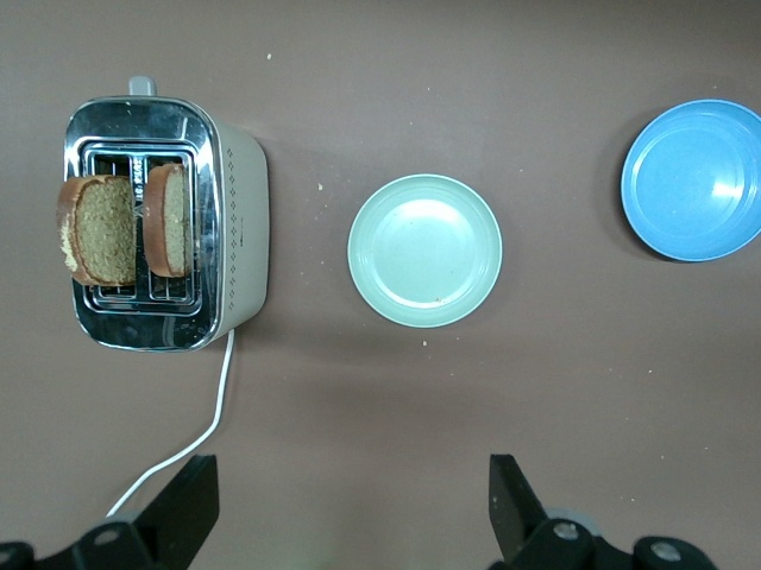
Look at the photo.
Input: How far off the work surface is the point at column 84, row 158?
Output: 17.9 cm
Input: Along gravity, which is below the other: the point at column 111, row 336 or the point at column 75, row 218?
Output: the point at column 111, row 336
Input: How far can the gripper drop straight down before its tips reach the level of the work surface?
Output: 46.7 cm
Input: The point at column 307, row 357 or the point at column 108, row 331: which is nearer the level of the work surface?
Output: the point at column 307, row 357
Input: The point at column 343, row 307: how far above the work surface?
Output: 0.0 cm
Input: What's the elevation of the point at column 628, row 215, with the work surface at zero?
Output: 1.6 cm
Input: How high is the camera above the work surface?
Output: 62.0 cm
